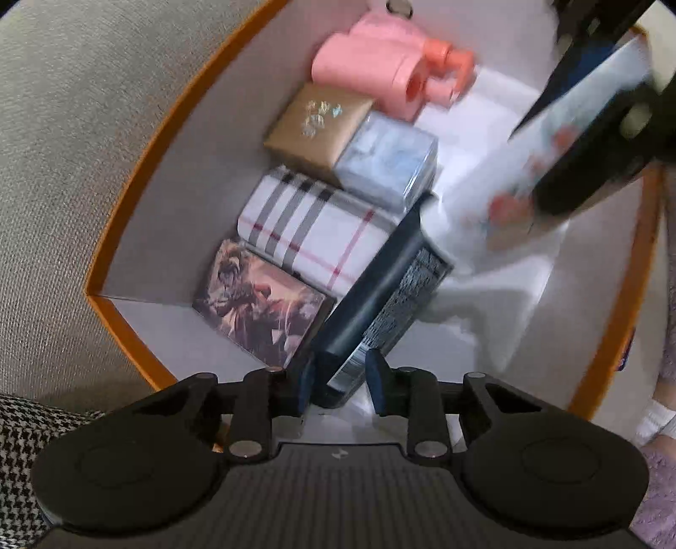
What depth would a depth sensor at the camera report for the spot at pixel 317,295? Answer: 18.3 centimeters.
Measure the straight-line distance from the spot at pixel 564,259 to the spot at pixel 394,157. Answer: 11.7 centimeters.
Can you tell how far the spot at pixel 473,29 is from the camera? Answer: 16.4 centimeters.
